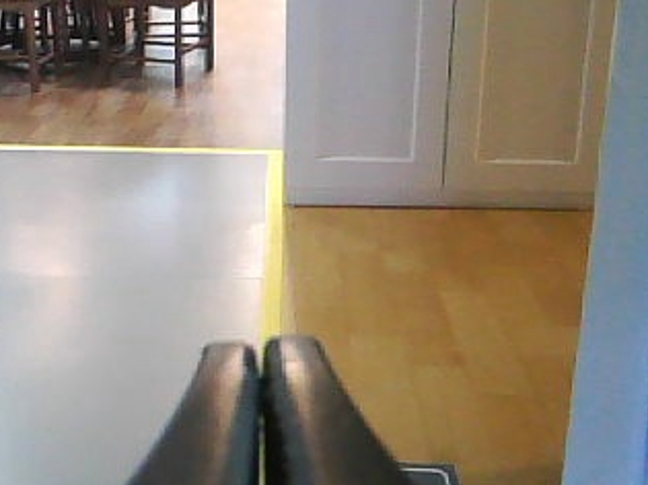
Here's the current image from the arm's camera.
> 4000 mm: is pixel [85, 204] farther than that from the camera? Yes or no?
no
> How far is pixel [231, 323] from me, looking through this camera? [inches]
88
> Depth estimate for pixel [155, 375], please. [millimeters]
2059
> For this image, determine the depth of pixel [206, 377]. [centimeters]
10
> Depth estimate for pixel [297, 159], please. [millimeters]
2918
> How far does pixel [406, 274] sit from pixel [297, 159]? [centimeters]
57
